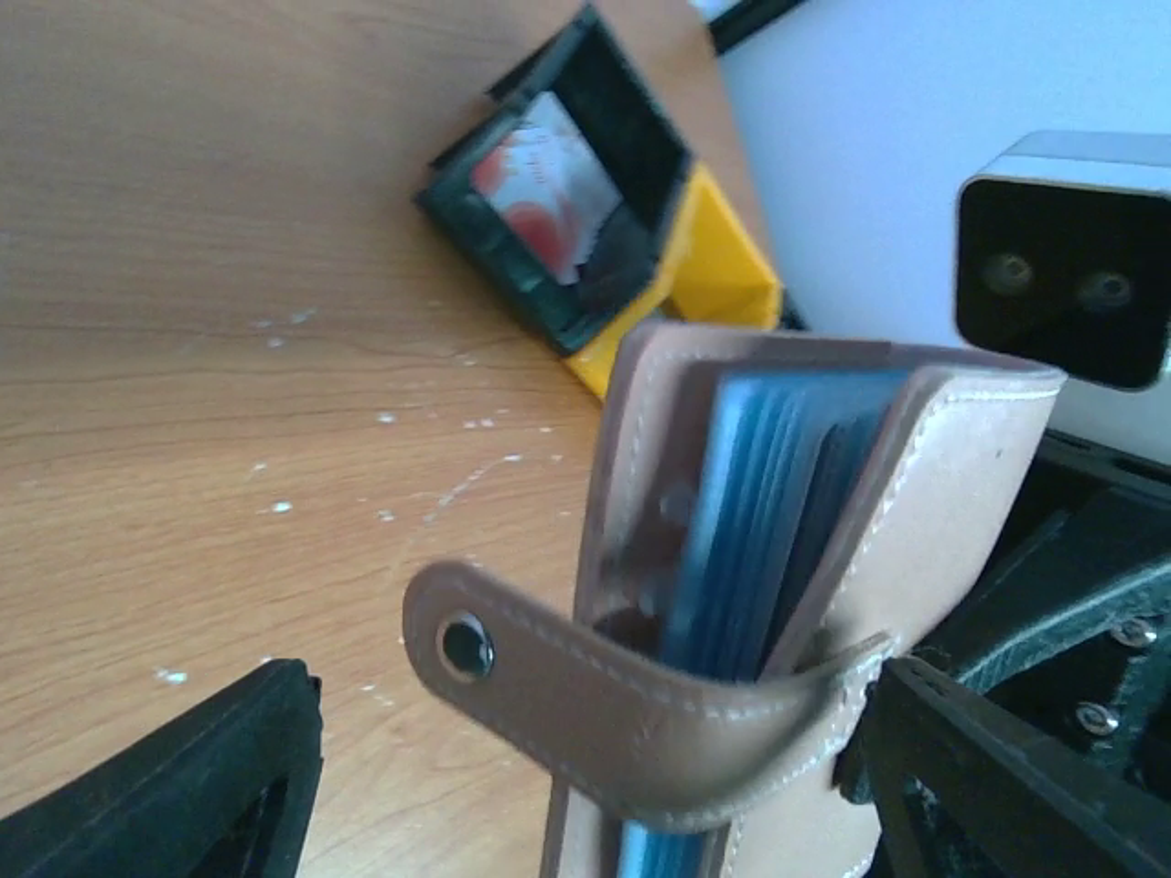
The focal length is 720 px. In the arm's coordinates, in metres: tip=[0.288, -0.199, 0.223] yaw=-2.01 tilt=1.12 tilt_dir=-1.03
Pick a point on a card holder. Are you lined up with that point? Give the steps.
Card holder: at (672, 750)
Where the gripper would land if lowered vertically: (589, 703)
Error right in the image ≈ -0.004 m
Error up in the image ≈ -0.006 m
Image right, in the arm's axes = (cos(yaw), sin(yaw)) = (cos(-2.01), sin(-2.01)) = (-0.425, -0.905)
Image up, in the arm's axes = (-sin(yaw), cos(yaw)) = (0.905, -0.425)
Move = error right × image right + error up × image up = -0.004 × (-0.425, -0.905) + (-0.006) × (0.905, -0.425) = (-0.004, 0.006) m
Target = tip + move = (0.288, -0.199) + (-0.004, 0.006) = (0.284, -0.193) m
Distance to move = √((-0.004)² + 0.006²) = 0.007 m
Lined up (within 0.02 m)? 0.007 < 0.02, so yes
